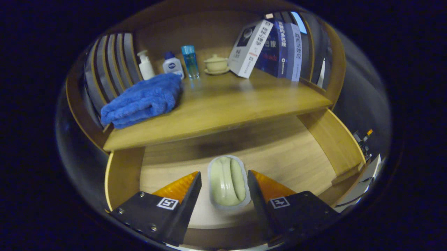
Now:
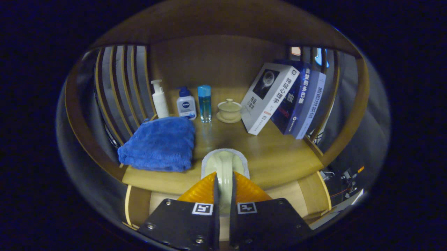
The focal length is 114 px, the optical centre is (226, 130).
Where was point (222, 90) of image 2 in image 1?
[207, 51]
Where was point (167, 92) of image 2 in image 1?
[153, 62]
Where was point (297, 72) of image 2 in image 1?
[271, 24]
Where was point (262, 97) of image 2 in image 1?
[244, 45]
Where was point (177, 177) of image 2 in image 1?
[159, 121]
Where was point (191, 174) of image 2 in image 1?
[175, 114]
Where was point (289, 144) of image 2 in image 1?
[285, 83]
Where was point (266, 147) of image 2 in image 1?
[260, 85]
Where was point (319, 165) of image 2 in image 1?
[325, 100]
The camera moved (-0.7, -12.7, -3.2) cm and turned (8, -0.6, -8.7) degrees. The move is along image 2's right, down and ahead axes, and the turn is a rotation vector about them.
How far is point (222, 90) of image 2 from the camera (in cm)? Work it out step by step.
Match in image 1: (207, 51)
Lens distortion: too large to triangulate
Estimated depth: about 40.3 cm
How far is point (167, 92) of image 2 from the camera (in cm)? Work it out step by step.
Match in image 1: (153, 62)
Lens distortion: too large to triangulate
Estimated depth: about 37.4 cm
